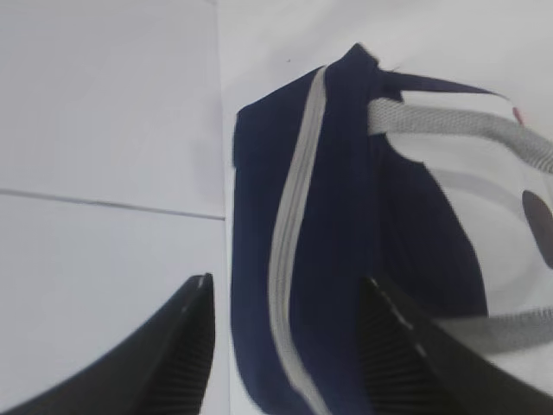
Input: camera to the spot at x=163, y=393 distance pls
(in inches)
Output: 3.5 in
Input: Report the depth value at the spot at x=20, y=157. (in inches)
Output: 16.1 in
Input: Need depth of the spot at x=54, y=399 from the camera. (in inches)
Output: 2.7 in
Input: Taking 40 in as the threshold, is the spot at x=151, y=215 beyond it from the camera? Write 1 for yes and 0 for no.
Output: 0
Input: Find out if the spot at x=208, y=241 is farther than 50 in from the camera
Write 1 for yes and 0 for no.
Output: 0
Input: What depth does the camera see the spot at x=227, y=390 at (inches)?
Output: 22.5 in
